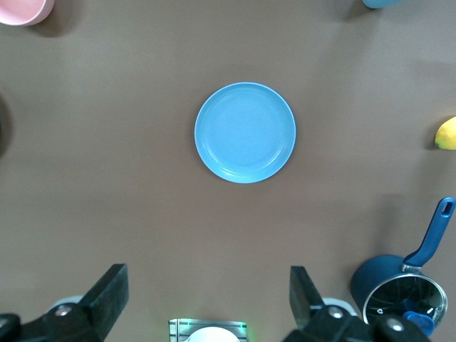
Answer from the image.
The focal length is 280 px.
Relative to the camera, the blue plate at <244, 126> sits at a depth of 55.4 cm.
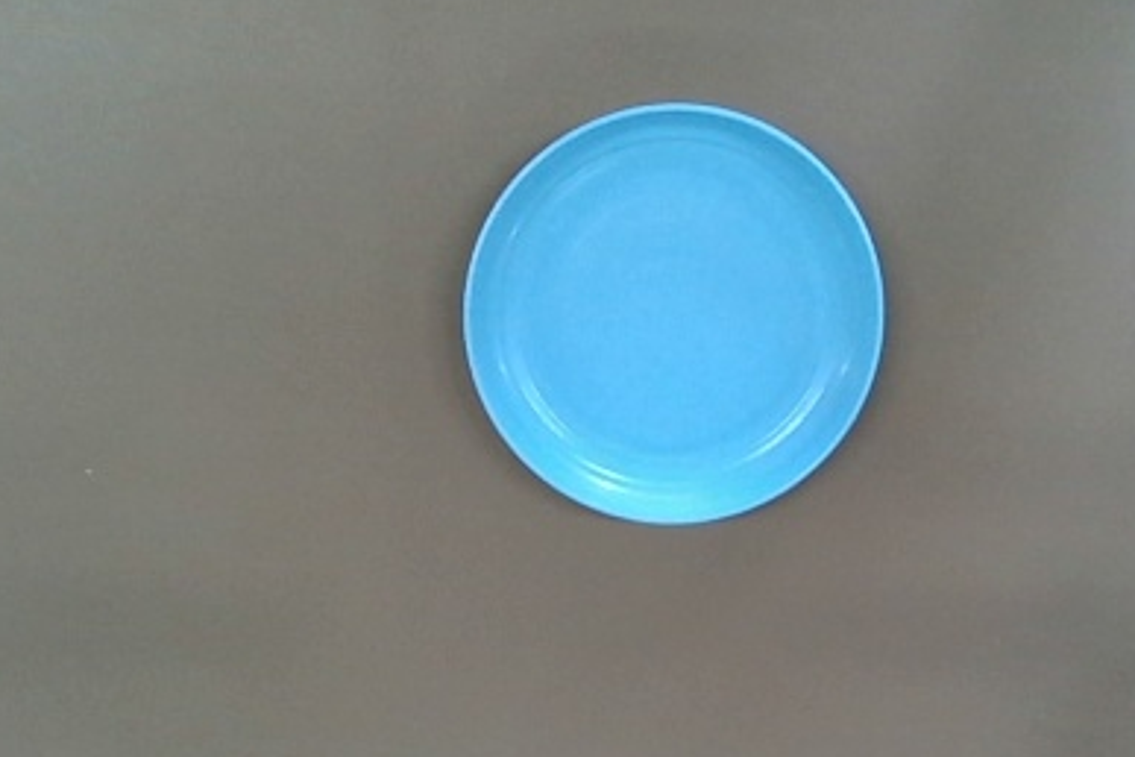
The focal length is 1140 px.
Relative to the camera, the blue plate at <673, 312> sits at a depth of 55.4 cm.
